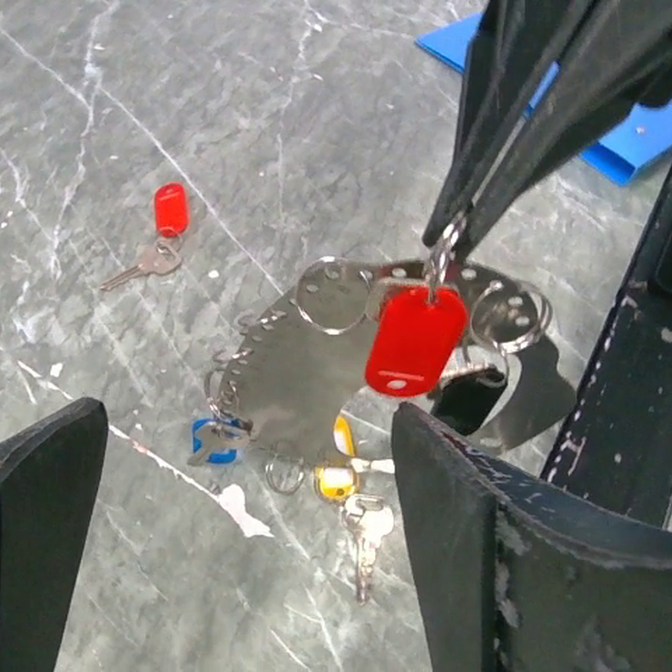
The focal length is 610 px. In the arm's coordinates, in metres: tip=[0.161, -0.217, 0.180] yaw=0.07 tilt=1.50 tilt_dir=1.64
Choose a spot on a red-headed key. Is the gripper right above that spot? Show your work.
Red-headed key: at (419, 335)
Spot straight below the gripper: (236, 578)
Offset right in the image ≈ 0.047 m
Offset up in the image ≈ 0.026 m
Image right, in the arm's axes = (cos(yaw), sin(yaw)) = (cos(0.07), sin(0.07)) = (0.998, 0.070)
Image up, in the arm's axes = (-sin(yaw), cos(yaw)) = (-0.070, 0.998)
Move = offset right × image right + offset up × image up = 0.047 × (0.998, 0.070) + 0.026 × (-0.070, 0.998) = (0.045, 0.029) m
Target = tip + move = (0.161, -0.217) + (0.045, 0.029) = (0.206, -0.188) m
Length of the move = √(0.045² + 0.029²) = 0.054 m
Lined up (within 0.02 m)? 0.054 ≥ 0.02, so no
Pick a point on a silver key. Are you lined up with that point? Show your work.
Silver key: at (370, 521)
Spot straight below the gripper: (236, 578)
Offset right in the image ≈ 0.066 m
Offset up in the image ≈ 0.029 m
Image right, in the arm's axes = (cos(yaw), sin(yaw)) = (cos(0.07), sin(0.07)) = (0.998, 0.070)
Image up, in the arm's axes = (-sin(yaw), cos(yaw)) = (-0.070, 0.998)
Move = offset right × image right + offset up × image up = 0.066 × (0.998, 0.070) + 0.029 × (-0.070, 0.998) = (0.064, 0.034) m
Target = tip + move = (0.161, -0.217) + (0.064, 0.034) = (0.225, -0.183) m
Length of the move = √(0.064² + 0.034²) = 0.072 m
Lined up (within 0.02 m)? 0.072 ≥ 0.02, so no
